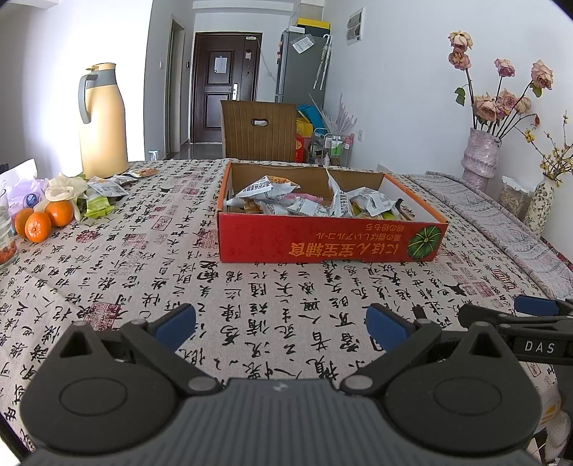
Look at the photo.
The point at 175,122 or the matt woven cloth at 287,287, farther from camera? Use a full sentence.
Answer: Out of the point at 175,122 and the matt woven cloth at 287,287, the one further from the camera is the point at 175,122.
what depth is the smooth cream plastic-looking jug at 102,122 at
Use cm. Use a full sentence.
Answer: Along the camera's viewing axis, the smooth cream plastic-looking jug at 102,122 is 51.1 cm out.
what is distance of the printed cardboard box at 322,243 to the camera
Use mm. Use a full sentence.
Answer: The depth of the printed cardboard box at 322,243 is 330 mm.
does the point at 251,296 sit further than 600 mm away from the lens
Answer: no
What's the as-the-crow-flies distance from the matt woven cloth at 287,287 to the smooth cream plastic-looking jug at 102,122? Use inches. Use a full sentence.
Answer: From the matt woven cloth at 287,287 to the smooth cream plastic-looking jug at 102,122 it is 23.9 in.
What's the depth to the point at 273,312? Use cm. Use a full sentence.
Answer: The camera sees the point at 273,312 at a depth of 26.7 cm.
